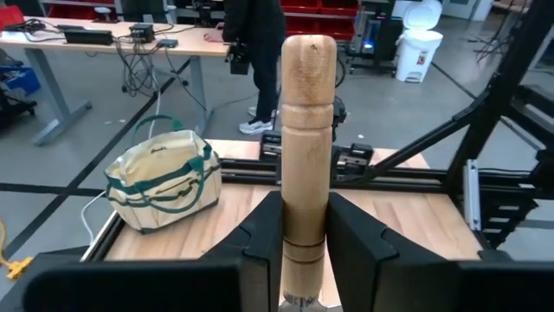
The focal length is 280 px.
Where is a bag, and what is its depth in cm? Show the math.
Position in the image: (168, 185)
Edge pixels: (132, 227), (197, 135)
Size in the image = sqrt((197 - 132)^2 + (227 - 135)^2) = 113 px
Actual size: about 21.2 cm
Distance from the camera = focal length * actual size / size in the image = 280 * 21.2 / 113 = 52.5 cm
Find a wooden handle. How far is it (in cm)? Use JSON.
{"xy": [308, 61], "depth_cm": 7.9}
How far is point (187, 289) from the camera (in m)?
0.04
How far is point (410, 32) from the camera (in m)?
3.33
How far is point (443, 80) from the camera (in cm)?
375.6
